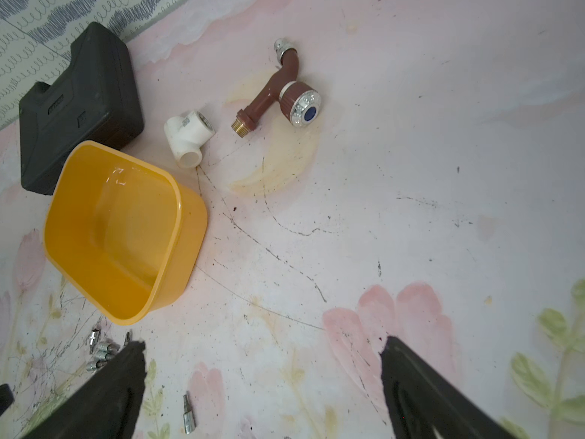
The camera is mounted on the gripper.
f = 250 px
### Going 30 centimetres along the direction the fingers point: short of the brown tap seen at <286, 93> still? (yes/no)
no

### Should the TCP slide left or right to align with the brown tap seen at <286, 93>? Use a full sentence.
Compared with the jaws, the brown tap seen at <286, 93> is off to the right.

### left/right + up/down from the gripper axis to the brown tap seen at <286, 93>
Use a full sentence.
Aligning the claw with the brown tap seen at <286, 93> in the gripper's own frame takes 2.4 centimetres right and 7.0 centimetres up.

